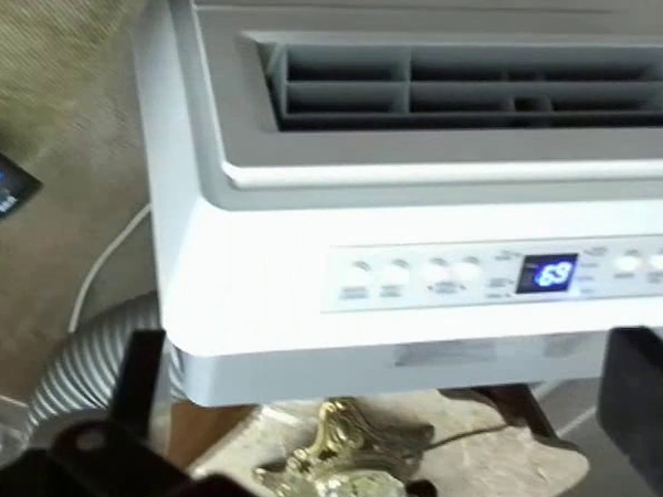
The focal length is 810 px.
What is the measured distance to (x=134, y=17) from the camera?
0.560 metres

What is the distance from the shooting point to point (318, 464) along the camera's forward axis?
0.980 meters

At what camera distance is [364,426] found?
3.238ft

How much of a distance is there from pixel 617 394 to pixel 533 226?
0.367 m

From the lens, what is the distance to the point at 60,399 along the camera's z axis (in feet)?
2.817

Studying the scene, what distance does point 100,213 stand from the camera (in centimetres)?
138.9

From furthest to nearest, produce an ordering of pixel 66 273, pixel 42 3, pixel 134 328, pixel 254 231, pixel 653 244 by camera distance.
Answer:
pixel 66 273, pixel 134 328, pixel 653 244, pixel 42 3, pixel 254 231

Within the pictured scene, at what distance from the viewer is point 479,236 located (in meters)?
0.511

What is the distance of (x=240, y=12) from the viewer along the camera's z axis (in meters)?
0.545

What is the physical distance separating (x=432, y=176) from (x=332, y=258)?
77 millimetres

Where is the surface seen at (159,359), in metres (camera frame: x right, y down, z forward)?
(-0.030, 0.019, 0.138)

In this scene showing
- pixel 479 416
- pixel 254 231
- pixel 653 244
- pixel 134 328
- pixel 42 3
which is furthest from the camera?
pixel 479 416

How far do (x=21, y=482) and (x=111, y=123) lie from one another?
4.022 feet

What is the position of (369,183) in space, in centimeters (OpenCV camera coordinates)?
(2.1, -3.8, 47.8)

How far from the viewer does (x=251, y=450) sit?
3.291ft

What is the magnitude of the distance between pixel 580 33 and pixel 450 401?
58.6 centimetres

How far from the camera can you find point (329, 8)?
22.24 inches

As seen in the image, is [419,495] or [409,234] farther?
[419,495]

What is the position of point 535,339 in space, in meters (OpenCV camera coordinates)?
(0.149, 0.068, 0.624)

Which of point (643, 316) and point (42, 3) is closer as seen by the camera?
point (42, 3)

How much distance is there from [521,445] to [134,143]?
0.750 metres

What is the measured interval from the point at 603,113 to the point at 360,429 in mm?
545
